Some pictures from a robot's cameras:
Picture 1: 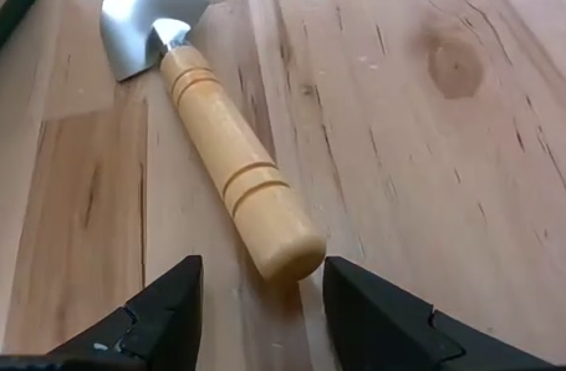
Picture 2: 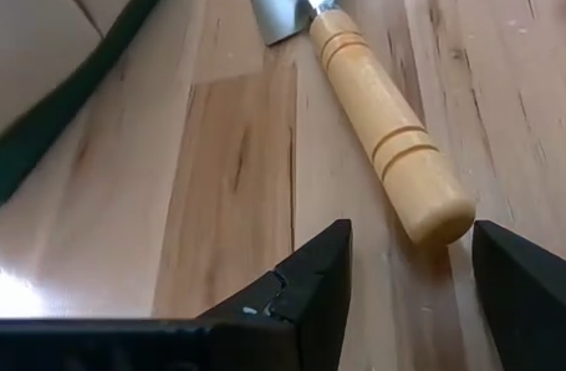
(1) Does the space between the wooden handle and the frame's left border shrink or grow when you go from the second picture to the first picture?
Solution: shrink
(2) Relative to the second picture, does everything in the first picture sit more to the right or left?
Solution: left
